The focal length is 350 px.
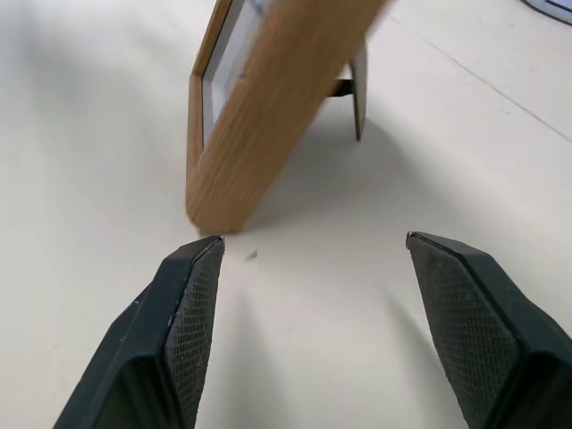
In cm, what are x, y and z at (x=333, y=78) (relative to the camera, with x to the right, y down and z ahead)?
(1.5, -4.2, 10.9)

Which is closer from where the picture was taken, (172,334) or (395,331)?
(172,334)

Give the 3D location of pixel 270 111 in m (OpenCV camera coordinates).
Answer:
(-0.004, -0.033, 0.114)

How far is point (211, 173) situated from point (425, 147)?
5.30 inches

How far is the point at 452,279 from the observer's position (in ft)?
0.255

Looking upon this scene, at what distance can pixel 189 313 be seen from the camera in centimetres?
6.9

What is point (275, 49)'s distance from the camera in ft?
0.335

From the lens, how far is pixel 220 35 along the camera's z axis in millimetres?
202

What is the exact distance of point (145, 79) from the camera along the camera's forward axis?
239 mm

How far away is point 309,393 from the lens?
11.0cm

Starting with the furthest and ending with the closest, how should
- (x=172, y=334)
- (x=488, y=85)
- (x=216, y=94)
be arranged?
(x=488, y=85)
(x=216, y=94)
(x=172, y=334)

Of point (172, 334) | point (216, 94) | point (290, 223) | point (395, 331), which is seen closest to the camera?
point (172, 334)

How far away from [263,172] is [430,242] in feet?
0.211

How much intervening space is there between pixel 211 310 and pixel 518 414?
65 millimetres

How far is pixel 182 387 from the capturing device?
0.064m

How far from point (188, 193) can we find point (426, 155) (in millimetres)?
135

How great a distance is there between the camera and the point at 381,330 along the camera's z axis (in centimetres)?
12.2

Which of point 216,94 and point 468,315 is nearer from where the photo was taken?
point 468,315

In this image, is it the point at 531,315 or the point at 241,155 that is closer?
the point at 531,315

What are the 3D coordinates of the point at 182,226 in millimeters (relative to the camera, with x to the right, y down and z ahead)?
(-45, 6, 155)

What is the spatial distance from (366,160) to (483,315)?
13.5cm

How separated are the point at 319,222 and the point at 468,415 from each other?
0.097 meters

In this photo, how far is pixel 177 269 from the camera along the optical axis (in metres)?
0.073
